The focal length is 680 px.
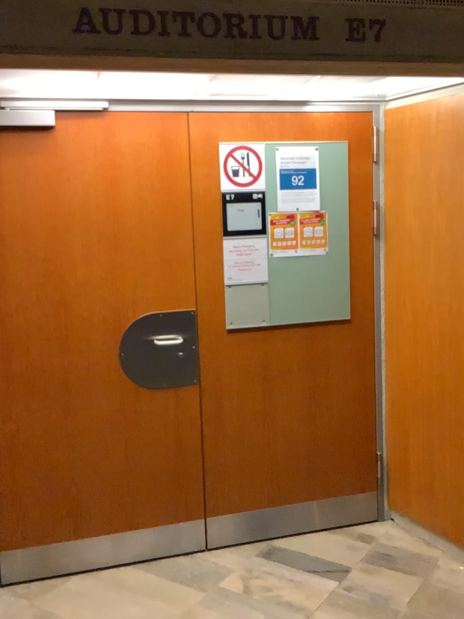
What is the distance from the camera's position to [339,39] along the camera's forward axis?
2177mm

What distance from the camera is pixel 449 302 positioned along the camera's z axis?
298 cm

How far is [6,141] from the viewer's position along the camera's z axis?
2799mm

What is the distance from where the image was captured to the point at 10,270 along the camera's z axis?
2884mm

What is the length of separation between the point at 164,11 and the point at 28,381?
1.69 m

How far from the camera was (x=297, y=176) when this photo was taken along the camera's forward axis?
3140 mm

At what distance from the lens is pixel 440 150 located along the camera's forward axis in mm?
2911

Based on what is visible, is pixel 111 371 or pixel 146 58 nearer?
pixel 146 58

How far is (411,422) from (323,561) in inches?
30.2

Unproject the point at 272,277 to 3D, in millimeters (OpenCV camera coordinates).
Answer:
(191, -153, 3184)

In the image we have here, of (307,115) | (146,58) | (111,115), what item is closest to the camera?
(146,58)

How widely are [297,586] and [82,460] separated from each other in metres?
1.08

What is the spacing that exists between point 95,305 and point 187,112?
0.94 m

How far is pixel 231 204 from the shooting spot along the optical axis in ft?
10.1

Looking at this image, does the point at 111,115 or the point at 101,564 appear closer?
the point at 111,115

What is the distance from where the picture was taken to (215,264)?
311cm

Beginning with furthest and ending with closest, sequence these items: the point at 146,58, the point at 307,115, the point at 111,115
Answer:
1. the point at 307,115
2. the point at 111,115
3. the point at 146,58

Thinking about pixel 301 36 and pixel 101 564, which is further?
pixel 101 564

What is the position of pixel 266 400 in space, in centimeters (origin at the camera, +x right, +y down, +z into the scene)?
(16, 44, 327)

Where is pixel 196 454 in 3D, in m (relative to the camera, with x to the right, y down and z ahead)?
(-0.17, 0.68, 3.23)

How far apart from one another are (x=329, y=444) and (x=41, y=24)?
2.33m

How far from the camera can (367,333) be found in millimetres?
3373

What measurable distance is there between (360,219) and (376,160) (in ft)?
0.98
